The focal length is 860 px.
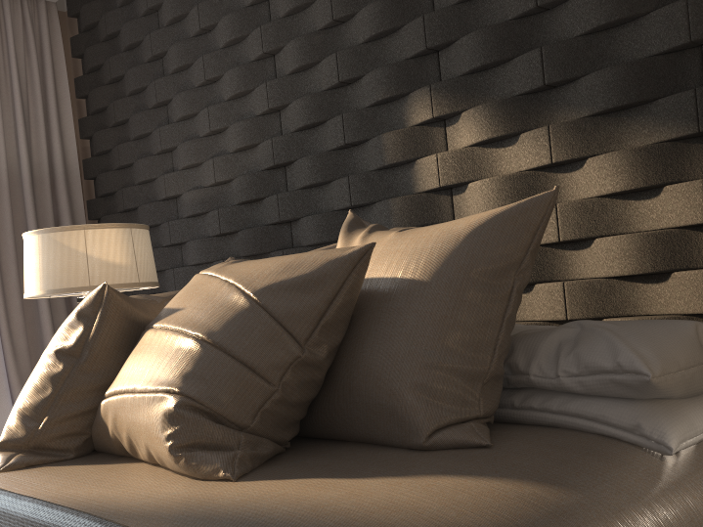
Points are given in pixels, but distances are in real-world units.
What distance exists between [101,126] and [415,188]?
2.18 m

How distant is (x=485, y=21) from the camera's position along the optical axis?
2.36 metres

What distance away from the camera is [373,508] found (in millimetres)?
1213

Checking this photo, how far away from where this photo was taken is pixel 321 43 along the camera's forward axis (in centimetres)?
288

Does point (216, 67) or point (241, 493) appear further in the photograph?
point (216, 67)

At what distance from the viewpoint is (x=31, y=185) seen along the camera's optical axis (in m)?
4.17

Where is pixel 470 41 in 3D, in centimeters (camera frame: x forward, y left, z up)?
(235, -33, 60)

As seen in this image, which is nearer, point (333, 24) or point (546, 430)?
point (546, 430)

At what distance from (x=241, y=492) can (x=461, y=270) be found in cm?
59

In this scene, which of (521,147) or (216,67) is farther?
(216,67)

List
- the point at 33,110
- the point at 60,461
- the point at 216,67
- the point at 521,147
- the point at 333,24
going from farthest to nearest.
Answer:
the point at 33,110 → the point at 216,67 → the point at 333,24 → the point at 521,147 → the point at 60,461

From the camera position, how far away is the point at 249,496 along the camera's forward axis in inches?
52.4

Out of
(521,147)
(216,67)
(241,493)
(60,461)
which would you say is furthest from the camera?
(216,67)

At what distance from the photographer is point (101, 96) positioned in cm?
414

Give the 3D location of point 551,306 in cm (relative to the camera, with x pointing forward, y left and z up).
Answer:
(219, -52, -11)

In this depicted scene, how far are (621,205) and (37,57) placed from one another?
10.7 feet

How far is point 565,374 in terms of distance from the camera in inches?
64.1

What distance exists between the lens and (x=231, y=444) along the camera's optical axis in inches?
60.4

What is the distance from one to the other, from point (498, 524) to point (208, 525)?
401mm

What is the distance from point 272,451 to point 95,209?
2958 mm

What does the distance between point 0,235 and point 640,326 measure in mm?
3284

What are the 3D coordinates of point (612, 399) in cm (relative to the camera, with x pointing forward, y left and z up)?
(156, -49, -25)

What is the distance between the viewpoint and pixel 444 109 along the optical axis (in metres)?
2.45
